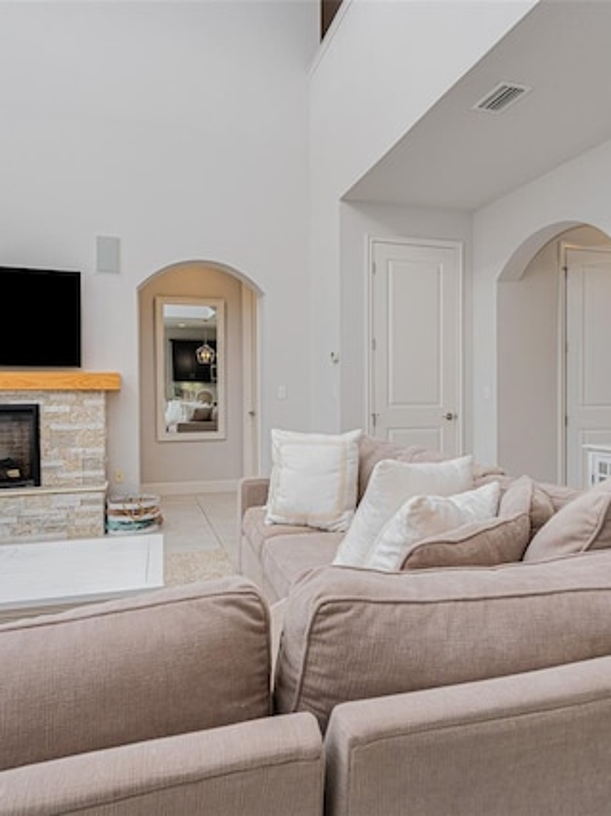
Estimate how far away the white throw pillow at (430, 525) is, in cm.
127.3
